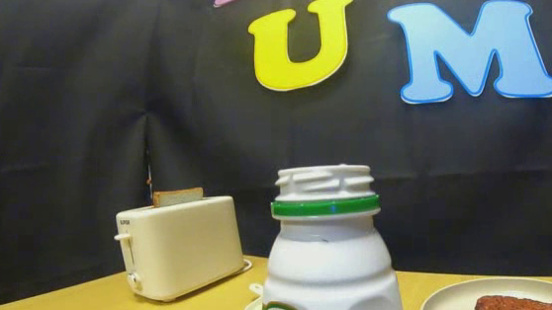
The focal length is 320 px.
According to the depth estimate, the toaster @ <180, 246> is 59cm from the camera.
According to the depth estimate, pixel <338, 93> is 83cm from the camera.
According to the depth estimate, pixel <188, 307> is 50cm from the camera.
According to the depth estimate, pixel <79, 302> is 55cm from the camera.
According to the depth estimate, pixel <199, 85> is 126cm from the camera.
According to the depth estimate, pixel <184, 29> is 140cm from the camera.
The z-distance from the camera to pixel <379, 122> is 75cm.
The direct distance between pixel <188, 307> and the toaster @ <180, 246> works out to 14cm.
